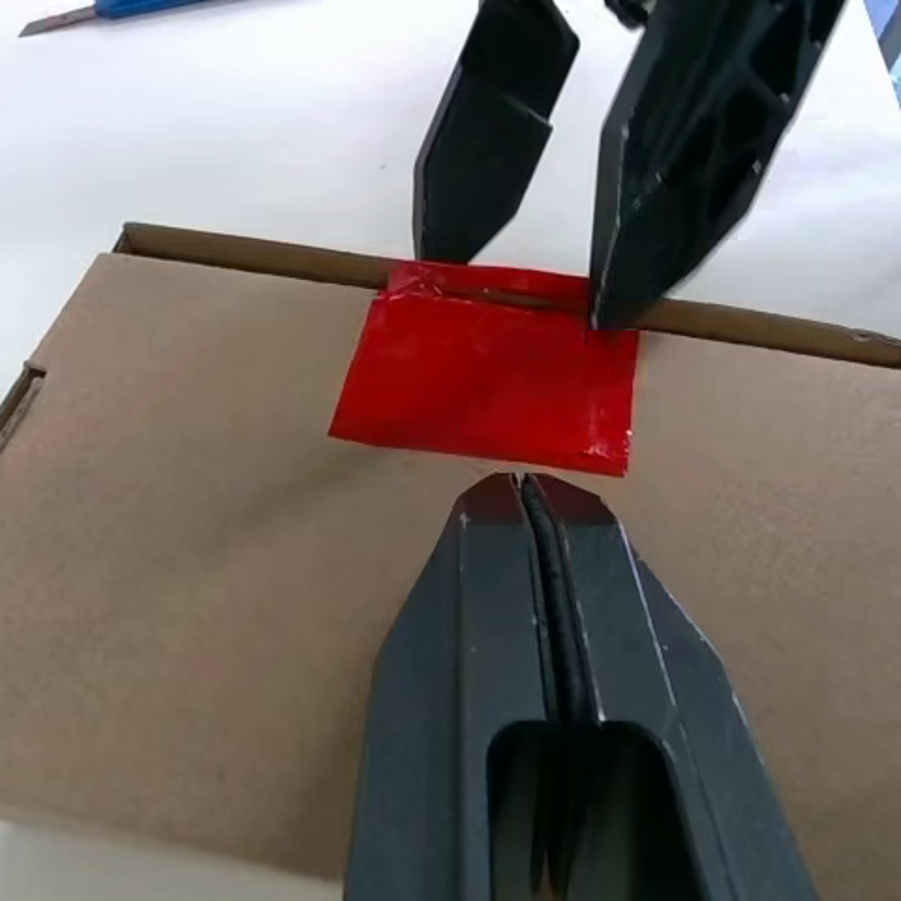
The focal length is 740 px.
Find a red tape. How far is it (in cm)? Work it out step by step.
Position in the image: (464, 376)
Edge pixels: (358, 346), (632, 380)
Apparent size = √((632 − 358)² + (380 − 346)²) = 276 px
Physical size ≈ 4.6 cm
Distance = focal length × physical size ÷ apparent size = 740 × 4.6 ÷ 276 = 12.3 cm
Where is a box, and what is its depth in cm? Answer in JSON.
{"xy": [126, 627], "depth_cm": 9.4}
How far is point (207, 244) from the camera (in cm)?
14.2
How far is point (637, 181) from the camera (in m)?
0.12
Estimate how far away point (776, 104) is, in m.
0.11
